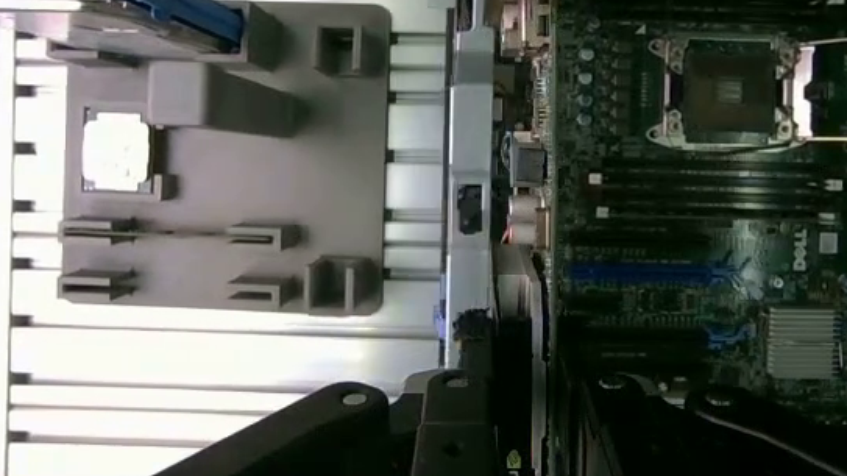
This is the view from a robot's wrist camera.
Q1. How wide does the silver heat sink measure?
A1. 4.3 cm

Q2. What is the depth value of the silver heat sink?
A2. 38.4 cm

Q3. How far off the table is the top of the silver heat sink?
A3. 1.8 cm

